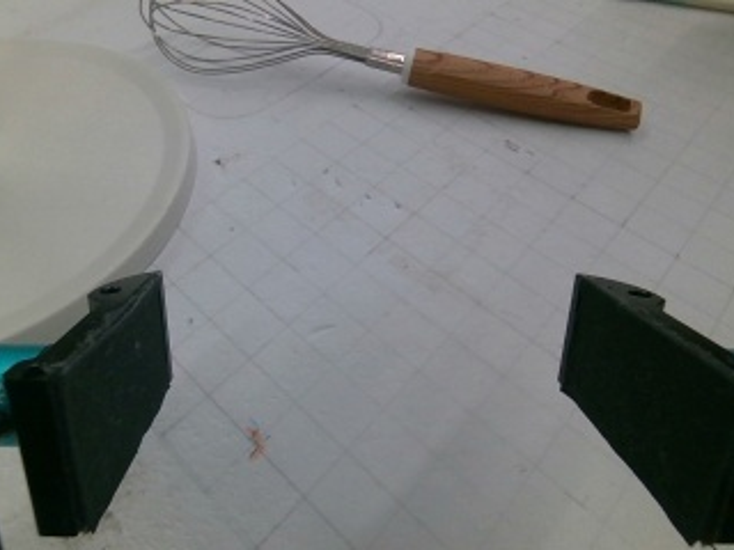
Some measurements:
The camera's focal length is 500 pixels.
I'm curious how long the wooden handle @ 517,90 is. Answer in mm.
117 mm
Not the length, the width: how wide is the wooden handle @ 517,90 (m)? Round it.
0.02 m
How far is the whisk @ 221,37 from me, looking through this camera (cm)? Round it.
31 cm
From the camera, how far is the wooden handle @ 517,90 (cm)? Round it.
25 cm
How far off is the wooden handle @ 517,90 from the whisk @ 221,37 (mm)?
178 mm
